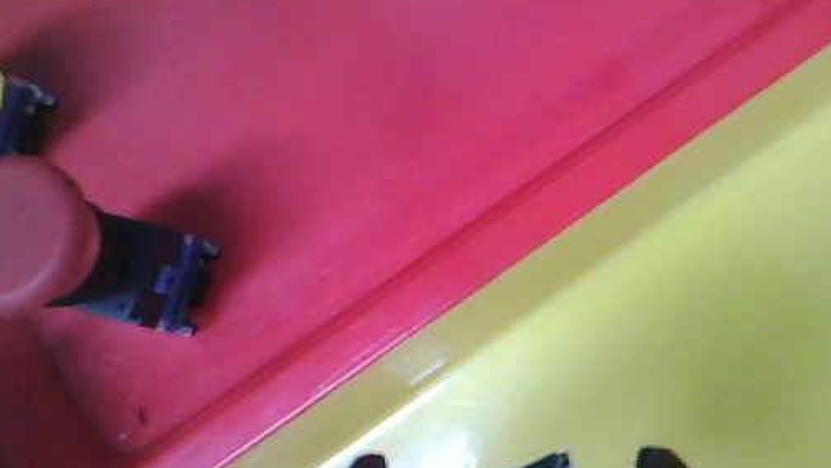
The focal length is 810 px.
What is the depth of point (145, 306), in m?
0.232
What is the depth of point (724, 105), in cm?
24.0
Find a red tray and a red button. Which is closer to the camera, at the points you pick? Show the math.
Red tray: pixel (377, 103), depth ≈ 27.8 cm
Red button: pixel (42, 228), depth ≈ 19.7 cm
Comparison: 19.7 < 27.8
Closer to the camera: red button
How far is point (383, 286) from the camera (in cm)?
26.3
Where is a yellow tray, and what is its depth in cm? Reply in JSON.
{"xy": [805, 307], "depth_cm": 25.9}
